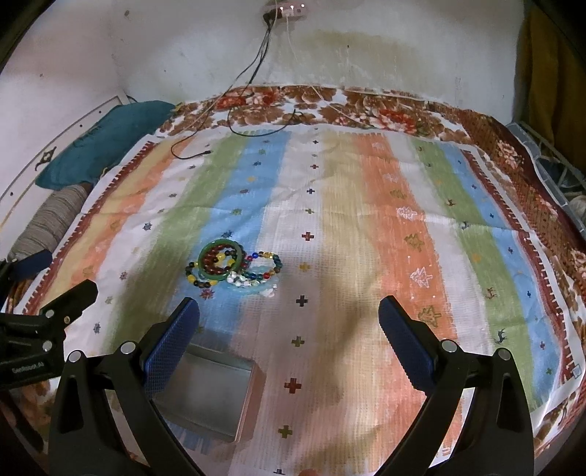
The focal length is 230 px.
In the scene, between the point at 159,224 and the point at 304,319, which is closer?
the point at 304,319

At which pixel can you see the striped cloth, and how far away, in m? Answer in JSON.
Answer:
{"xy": [366, 219], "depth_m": 0.389}

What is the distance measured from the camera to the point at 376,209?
404 millimetres

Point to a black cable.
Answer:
(199, 155)

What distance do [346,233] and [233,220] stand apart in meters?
0.204

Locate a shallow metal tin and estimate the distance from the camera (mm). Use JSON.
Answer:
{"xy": [208, 392], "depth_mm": 215}

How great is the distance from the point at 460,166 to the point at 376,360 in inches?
24.58

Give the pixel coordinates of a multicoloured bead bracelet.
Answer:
(265, 264)

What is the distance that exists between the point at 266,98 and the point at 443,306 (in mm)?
949

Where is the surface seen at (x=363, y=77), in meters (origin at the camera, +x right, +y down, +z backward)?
(0.297, -0.679, -0.732)

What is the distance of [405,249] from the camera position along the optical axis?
1.128 ft

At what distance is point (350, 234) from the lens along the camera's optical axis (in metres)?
0.369

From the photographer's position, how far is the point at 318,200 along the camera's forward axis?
42.4cm

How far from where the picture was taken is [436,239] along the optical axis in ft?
1.165

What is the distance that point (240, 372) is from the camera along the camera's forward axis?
0.233 metres

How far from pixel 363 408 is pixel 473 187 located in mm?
604

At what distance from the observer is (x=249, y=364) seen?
0.642 feet

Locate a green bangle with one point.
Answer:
[219,264]

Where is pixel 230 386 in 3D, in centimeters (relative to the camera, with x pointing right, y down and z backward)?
(-7.5, 17.7, -22.2)

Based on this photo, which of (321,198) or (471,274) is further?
(321,198)

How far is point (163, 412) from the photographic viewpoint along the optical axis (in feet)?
0.609

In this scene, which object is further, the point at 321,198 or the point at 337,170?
the point at 337,170
